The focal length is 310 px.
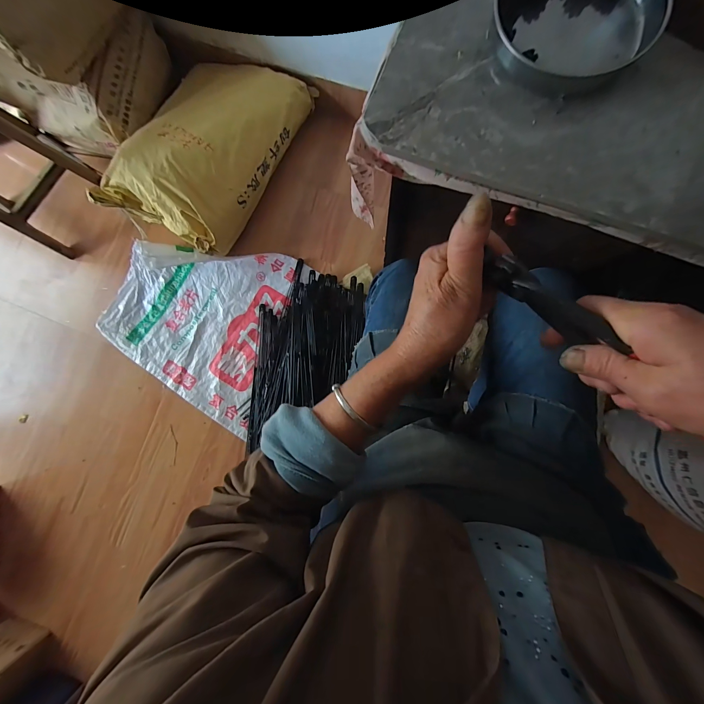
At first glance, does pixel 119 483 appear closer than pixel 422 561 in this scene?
No

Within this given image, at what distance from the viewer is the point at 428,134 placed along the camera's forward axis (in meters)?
0.29

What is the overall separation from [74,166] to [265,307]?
0.83 meters

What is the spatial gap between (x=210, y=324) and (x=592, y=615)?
1182 mm

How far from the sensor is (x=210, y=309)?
1.13m

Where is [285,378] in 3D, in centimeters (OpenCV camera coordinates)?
(-21.1, 8.5, 97.0)

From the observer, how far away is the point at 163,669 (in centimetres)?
13.2

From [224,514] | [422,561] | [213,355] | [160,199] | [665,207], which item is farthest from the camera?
[213,355]

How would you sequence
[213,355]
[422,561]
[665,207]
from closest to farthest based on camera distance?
[422,561] → [665,207] → [213,355]

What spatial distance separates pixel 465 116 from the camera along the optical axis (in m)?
0.29

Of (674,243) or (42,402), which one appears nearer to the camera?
(674,243)

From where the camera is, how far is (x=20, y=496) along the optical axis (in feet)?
3.88

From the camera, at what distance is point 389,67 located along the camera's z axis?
0.30 m

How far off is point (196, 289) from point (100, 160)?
0.80 m

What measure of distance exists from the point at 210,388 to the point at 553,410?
103.9 centimetres

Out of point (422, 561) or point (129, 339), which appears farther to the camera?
point (129, 339)

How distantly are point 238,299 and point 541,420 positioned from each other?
3.323 feet

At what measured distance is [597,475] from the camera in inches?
15.14

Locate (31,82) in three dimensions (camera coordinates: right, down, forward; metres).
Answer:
(-1.057, -0.891, 1.007)

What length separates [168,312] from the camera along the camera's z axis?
114.9 cm

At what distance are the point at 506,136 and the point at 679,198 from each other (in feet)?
0.53

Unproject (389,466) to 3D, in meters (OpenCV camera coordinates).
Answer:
(0.044, 0.136, 0.363)

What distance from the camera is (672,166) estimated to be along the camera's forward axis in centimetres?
27.5
